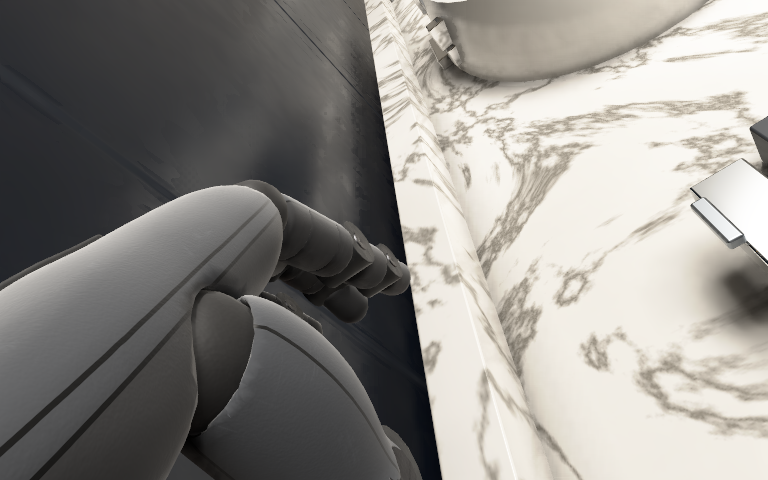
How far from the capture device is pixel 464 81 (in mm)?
789

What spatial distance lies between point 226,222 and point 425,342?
0.319 meters

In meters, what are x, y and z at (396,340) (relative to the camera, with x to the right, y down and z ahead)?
(0.012, 0.096, 0.484)

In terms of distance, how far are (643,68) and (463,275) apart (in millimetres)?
304

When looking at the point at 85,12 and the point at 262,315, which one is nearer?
the point at 262,315

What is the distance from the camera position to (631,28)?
0.545 metres

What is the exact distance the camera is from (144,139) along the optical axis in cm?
34.9

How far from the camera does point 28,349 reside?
0.059 metres

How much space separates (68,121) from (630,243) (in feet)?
1.329

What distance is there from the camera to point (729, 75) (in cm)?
44.5

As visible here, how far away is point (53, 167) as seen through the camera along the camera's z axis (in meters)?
0.273

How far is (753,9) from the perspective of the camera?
1.557 ft

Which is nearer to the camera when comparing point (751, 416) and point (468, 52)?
point (751, 416)

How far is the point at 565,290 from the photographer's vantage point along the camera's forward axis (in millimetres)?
421

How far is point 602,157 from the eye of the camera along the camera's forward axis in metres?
0.488

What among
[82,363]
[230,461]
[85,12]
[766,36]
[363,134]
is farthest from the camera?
[363,134]

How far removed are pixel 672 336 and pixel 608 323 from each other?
0.046 metres

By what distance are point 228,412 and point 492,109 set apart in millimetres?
655

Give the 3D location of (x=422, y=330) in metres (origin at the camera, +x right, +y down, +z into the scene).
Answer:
(0.031, 0.074, 0.415)

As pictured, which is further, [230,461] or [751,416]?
[751,416]

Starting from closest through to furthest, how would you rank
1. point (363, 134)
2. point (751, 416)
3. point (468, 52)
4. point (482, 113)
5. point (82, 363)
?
point (82, 363), point (751, 416), point (482, 113), point (468, 52), point (363, 134)

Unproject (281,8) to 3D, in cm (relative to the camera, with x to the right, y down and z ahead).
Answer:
(-16.6, -37.5, 82.3)

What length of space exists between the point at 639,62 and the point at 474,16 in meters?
0.224
